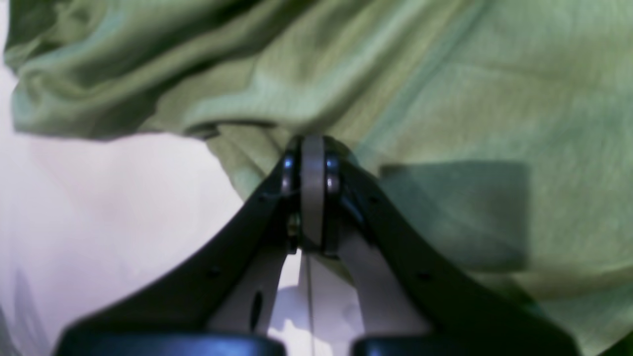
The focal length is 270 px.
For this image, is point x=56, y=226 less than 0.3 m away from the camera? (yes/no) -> Yes.
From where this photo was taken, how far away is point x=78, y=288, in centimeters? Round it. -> 18
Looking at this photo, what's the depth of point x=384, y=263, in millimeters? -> 62
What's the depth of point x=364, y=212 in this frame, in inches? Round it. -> 3
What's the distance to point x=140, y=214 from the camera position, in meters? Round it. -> 0.15
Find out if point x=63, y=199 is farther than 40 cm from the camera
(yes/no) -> No.
